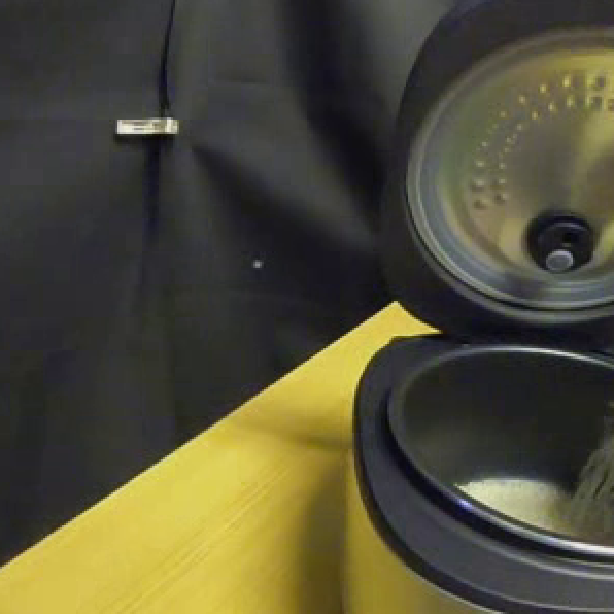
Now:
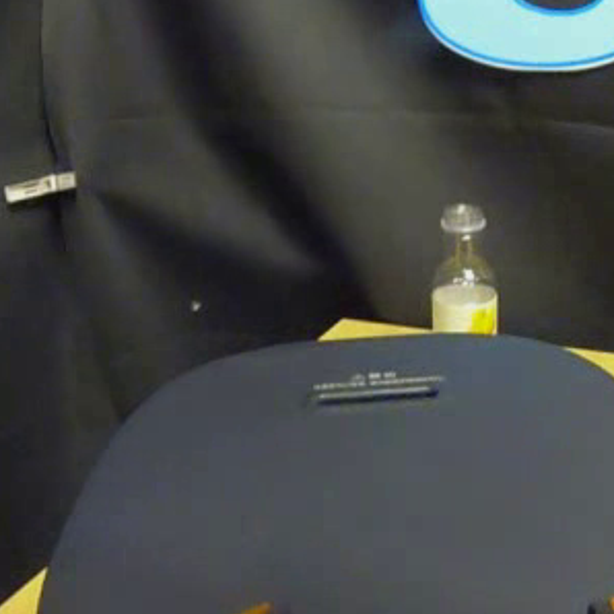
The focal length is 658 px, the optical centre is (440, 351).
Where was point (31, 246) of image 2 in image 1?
[125, 178]
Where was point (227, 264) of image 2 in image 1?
[300, 232]
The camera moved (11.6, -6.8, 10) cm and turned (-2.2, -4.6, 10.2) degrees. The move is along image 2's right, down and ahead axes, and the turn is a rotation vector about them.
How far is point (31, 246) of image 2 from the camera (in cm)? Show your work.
In image 1: (125, 178)
Lens distortion: too large to triangulate
Depth ≈ 74.8 cm
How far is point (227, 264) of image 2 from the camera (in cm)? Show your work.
In image 1: (300, 232)
Lens distortion: too large to triangulate
Depth ≈ 81.7 cm
